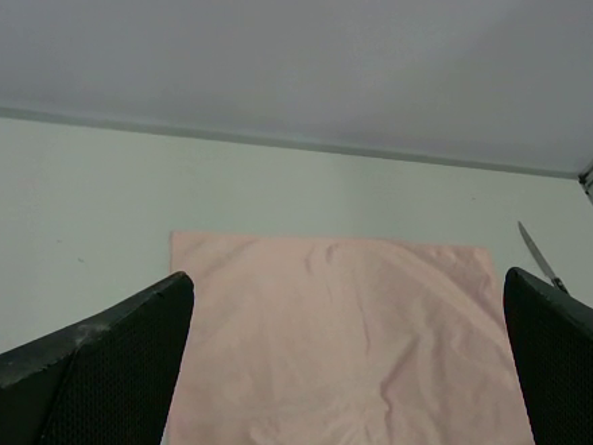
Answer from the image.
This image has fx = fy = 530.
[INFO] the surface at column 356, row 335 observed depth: 684 mm
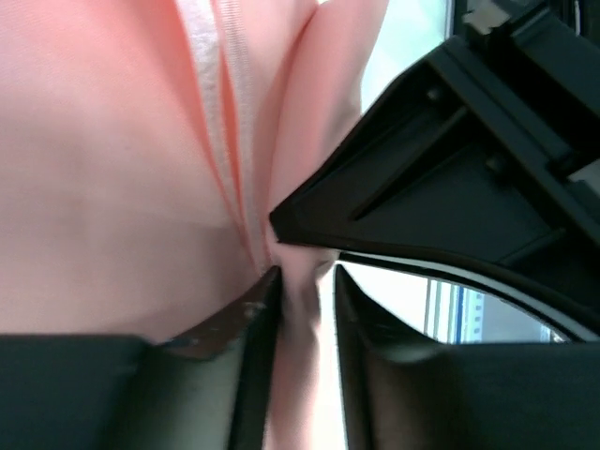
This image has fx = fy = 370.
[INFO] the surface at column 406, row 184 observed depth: 115 mm
